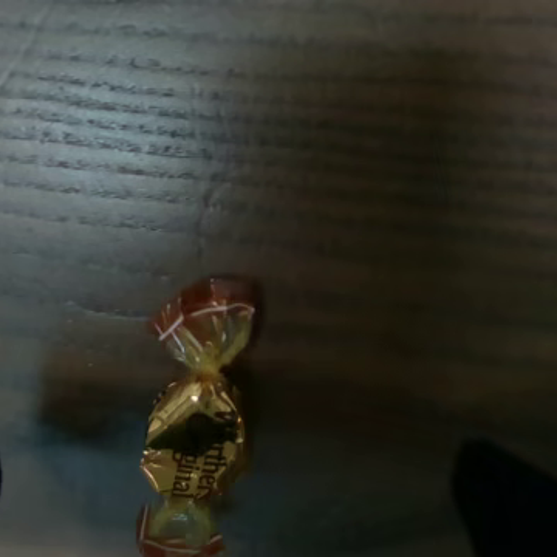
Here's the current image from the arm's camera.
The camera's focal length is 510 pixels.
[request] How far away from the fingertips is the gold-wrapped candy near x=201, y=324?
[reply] About 2.5 centimeters
